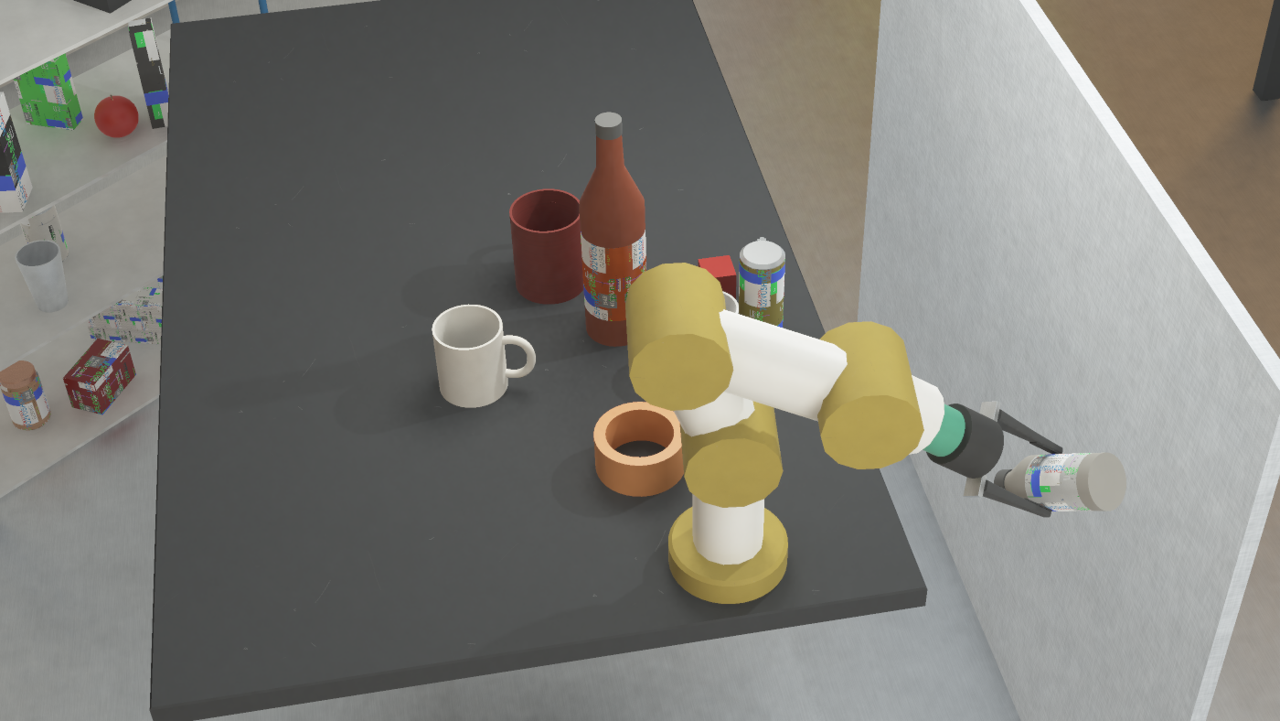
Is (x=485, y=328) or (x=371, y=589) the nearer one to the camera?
(x=371, y=589)

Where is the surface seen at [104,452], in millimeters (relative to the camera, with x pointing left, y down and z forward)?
(966, 166, 3238)

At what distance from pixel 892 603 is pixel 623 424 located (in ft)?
1.202

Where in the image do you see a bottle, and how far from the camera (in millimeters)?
(1068,481), 1791 millimeters

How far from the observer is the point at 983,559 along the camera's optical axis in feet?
9.279

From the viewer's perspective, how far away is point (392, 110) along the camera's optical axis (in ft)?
8.402

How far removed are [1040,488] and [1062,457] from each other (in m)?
0.038

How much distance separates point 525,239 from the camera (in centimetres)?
217.0

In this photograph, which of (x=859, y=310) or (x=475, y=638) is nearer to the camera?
(x=475, y=638)

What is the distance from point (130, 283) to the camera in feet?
10.481

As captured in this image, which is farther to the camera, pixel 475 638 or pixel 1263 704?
pixel 1263 704

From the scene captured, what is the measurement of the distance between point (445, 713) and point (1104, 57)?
2300mm

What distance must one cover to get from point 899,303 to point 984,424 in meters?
1.380

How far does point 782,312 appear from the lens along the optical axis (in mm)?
2126

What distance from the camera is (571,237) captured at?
217.5 centimetres

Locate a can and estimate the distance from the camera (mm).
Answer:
(762,282), 2074 mm

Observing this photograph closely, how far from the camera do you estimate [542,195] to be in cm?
222.3

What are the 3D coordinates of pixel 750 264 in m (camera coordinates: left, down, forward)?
(-0.127, -0.110, 2.066)

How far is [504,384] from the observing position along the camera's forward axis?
2.101 meters
